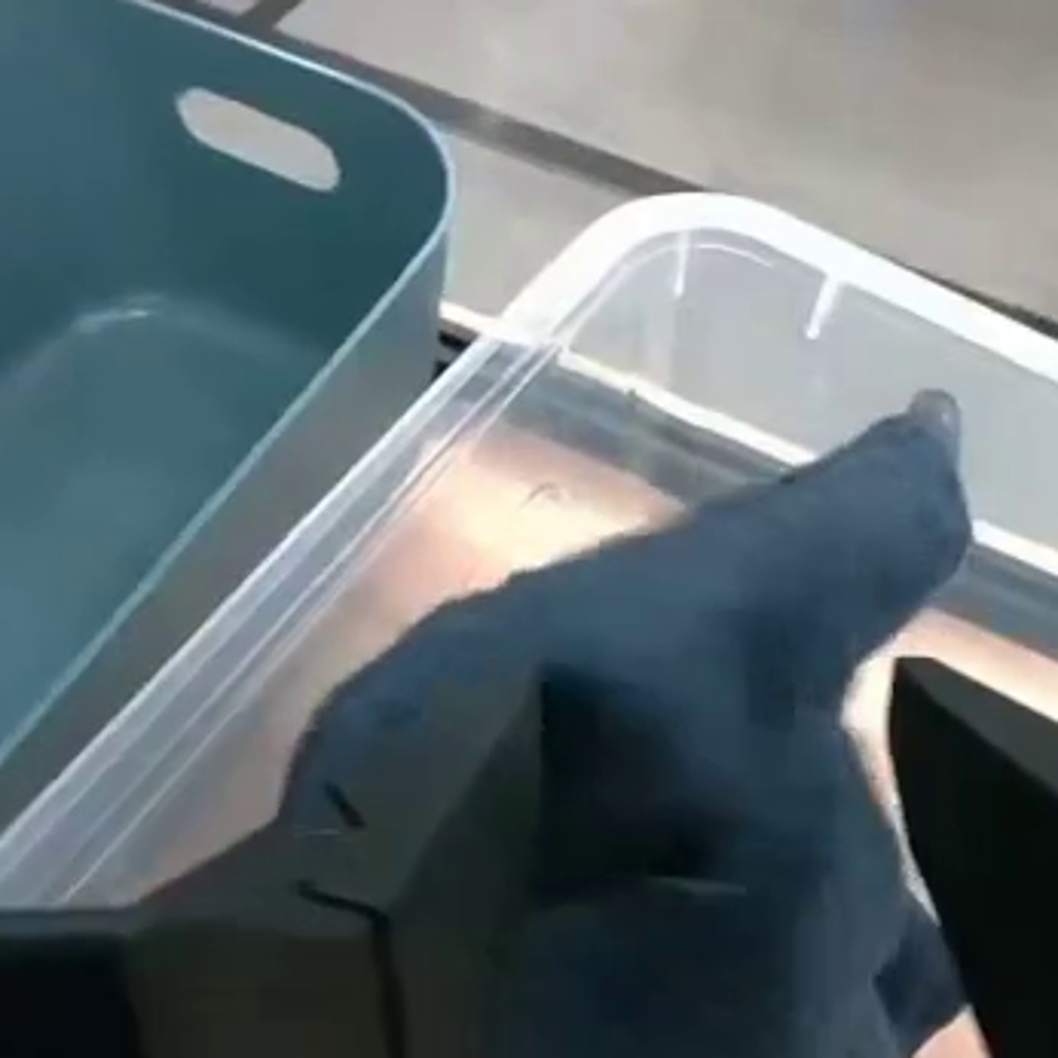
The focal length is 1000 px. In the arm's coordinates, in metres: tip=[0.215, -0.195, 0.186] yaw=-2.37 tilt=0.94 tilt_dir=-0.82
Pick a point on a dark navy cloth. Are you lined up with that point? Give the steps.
Dark navy cloth: pixel (710, 765)
Where the gripper would land if lowered straight down: (739, 720)
Offset right in the picture ≈ -0.005 m
Offset up in the picture ≈ -0.008 m
Picture right, in the arm's axes = (cos(yaw), sin(yaw)) = (cos(-2.37), sin(-2.37)) = (-0.717, -0.697)
Picture up, in the arm's axes = (-sin(yaw), cos(yaw)) = (0.697, -0.717)
Move = offset right × picture right + offset up × picture up = -0.005 × (-0.717, -0.697) + (-0.008) × (0.697, -0.717) = (-0.002, 0.009) m
Target = tip + move = (0.215, -0.195) + (-0.002, 0.009) = (0.213, -0.186) m
Length of the move = √((-0.002)² + 0.009²) = 0.009 m
Lined up (within 0.02 m)? 0.009 < 0.02, so yes
